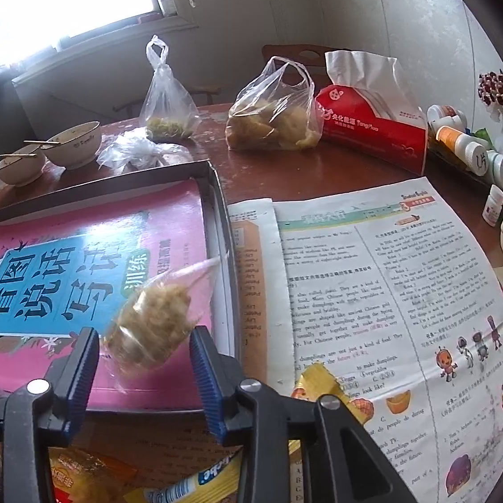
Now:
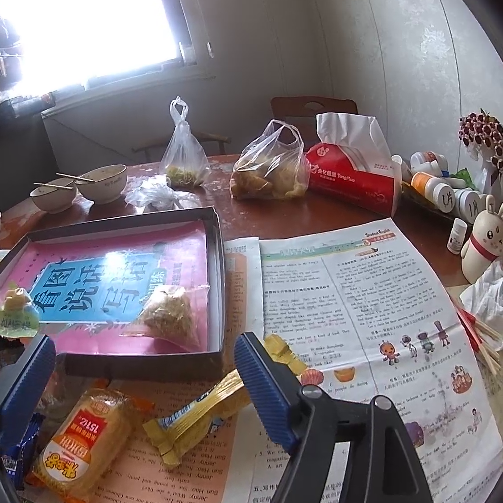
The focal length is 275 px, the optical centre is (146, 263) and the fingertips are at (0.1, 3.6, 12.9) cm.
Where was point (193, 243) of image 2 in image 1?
[185, 210]
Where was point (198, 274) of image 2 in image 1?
[194, 255]
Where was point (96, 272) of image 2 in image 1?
[59, 260]
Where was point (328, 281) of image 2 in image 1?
[369, 260]
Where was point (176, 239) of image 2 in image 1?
[162, 205]
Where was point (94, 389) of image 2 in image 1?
[54, 448]
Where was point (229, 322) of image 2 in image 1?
[244, 329]
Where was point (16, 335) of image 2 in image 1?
out of view
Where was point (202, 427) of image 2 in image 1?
out of view
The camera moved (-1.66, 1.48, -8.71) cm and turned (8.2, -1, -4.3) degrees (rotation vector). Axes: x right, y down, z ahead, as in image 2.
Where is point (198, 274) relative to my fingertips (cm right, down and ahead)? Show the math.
Match in image 1: (194, 255)
Lens distortion: small
With the camera's turn undone = (194, 255) rotated by (-8.2, 1, 4.3) degrees = (198, 298)
Parallax in y = 298 - 274 = 24 px
Pixels from centre = 298 - 263 = 35 px
Depth = (focal length * move down - pixels from centre * move ahead) / parallax = (275 * 1.48 - 35 * (-8.71)) / 24 = (407 - (-304.85)) / 24 = 711.85 / 24 = 29.7 cm
Right of the camera = (x - centre x) * depth / focal length = (198 - 146) * 29.7 / 275 = 5.6 cm
Down from the camera = (y - centre y) * depth / focal length = (274 - 263) * 29.7 / 275 = 1.2 cm
From the fingertips = (right, down, depth) - fingertips = (5.6, 1.2, 29.7) - (0.1, 3.6, 12.9) = (5.5, -2.4, 16.8) cm
Would closing now pinch that exact spot? no
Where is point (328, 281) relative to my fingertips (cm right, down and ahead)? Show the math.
Match in image 1: (369, 260)
Lens distortion: too large to triangulate
Depth ≈ 24.7 cm
Right of the camera ≈ 19.5 cm
Down from the camera ≈ 2.0 cm
From the fingertips = (right, down, depth) - fingertips = (19.5, 2.0, 24.7) - (0.1, 3.6, 12.9) = (19.4, -1.6, 11.8) cm
Would closing now pinch that exact spot? no
